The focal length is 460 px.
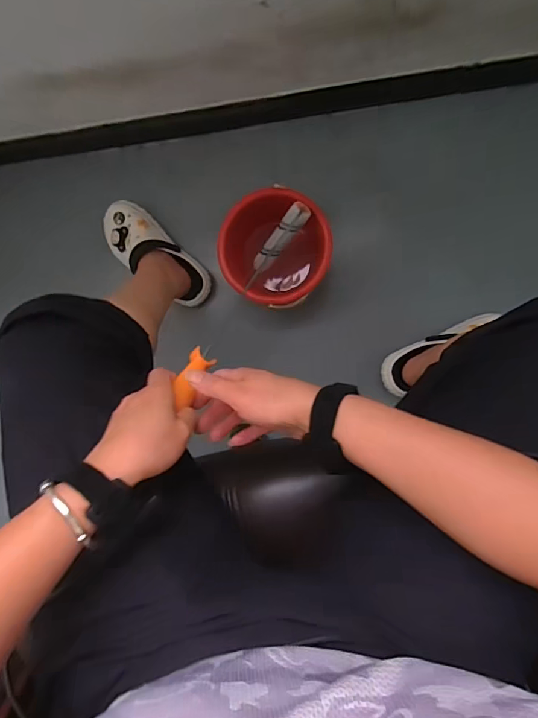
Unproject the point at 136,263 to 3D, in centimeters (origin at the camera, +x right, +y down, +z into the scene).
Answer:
(-24.1, -17.3, 83.7)

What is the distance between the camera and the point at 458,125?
97.7cm

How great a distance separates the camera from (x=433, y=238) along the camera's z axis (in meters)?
1.066

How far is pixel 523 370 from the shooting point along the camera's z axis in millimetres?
460

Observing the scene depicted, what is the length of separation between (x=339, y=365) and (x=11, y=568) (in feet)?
2.809

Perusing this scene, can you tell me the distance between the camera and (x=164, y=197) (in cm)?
99.8

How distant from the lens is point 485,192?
972 mm

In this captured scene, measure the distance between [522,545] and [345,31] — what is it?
746 millimetres

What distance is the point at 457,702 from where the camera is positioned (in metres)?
0.232

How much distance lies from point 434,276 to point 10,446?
93.7 centimetres

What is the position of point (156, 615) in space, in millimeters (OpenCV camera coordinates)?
(-94, 215, 388)

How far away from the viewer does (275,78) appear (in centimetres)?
78.2

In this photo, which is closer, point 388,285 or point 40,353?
point 40,353

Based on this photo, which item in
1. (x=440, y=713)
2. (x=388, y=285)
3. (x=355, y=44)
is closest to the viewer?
(x=440, y=713)

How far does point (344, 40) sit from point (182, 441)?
2.229 feet

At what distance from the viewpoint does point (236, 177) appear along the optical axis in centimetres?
97.0

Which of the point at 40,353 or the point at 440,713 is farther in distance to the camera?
the point at 40,353

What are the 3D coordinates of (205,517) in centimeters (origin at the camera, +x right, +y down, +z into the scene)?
(-6.9, 17.2, 49.9)

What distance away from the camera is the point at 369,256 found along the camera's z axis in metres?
1.032

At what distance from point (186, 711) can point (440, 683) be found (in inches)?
5.38

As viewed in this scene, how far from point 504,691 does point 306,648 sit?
0.406 feet

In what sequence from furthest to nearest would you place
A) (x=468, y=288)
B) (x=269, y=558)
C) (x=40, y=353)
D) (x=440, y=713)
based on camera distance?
(x=468, y=288), (x=40, y=353), (x=269, y=558), (x=440, y=713)
